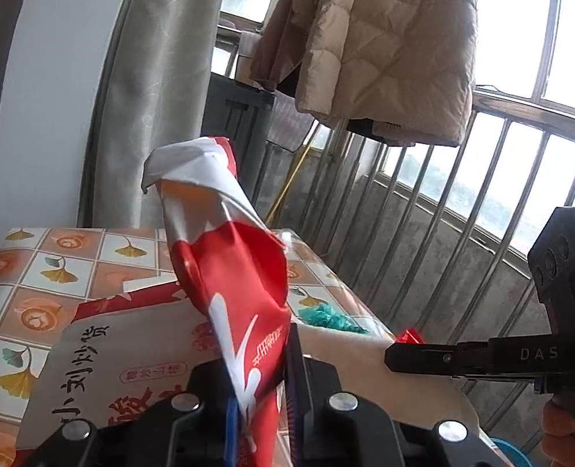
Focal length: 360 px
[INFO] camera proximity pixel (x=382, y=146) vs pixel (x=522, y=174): Pixel (x=522, y=174).
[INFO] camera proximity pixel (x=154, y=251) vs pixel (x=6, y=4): Pixel (x=154, y=251).
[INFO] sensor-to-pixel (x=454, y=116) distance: 85 cm.
